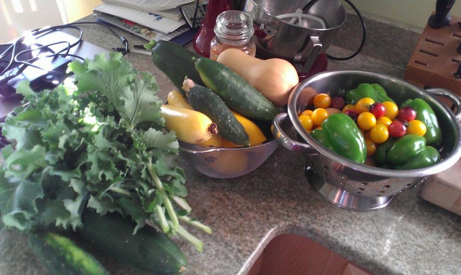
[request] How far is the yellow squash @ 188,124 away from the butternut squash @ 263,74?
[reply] Approximately 22.6 centimetres
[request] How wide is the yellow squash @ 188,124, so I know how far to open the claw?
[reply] Approximately 6.2 centimetres
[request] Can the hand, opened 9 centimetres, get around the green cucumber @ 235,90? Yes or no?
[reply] Yes
